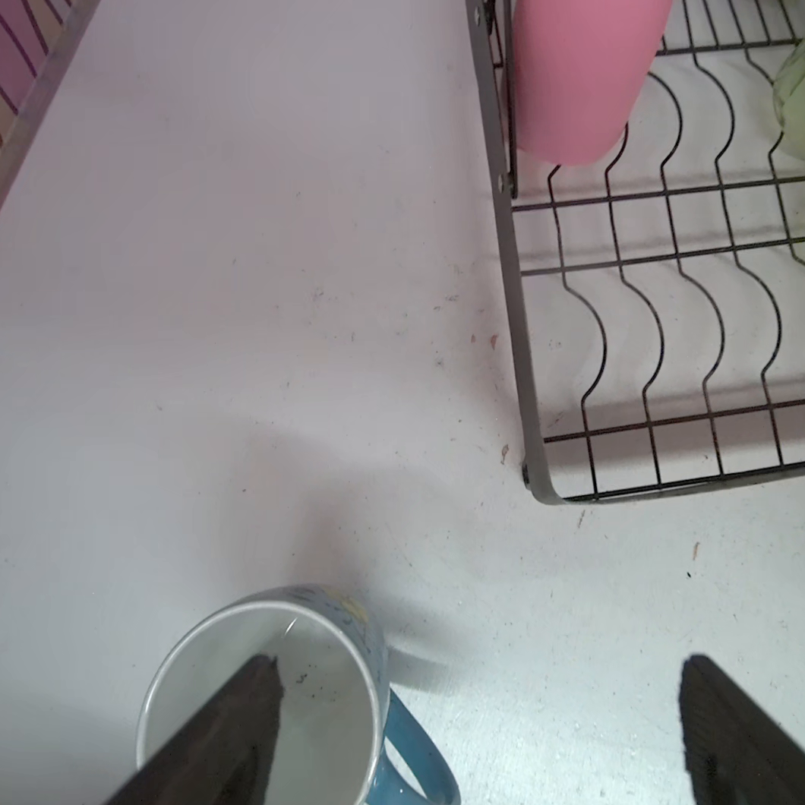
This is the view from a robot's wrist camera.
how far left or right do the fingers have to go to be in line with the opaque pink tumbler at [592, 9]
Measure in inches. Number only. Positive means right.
2.0

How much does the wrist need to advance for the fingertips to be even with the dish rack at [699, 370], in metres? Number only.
0.207

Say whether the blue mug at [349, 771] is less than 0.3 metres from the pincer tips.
Yes.

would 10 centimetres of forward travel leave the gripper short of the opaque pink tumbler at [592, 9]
Yes.

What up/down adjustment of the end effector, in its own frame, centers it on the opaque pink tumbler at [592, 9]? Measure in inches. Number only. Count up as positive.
5.1

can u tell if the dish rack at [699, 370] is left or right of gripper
right

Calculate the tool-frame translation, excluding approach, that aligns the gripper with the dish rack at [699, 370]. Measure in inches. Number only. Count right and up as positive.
(5.1, -1.2)

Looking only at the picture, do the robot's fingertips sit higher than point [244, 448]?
No.

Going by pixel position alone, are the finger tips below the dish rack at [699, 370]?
Yes.

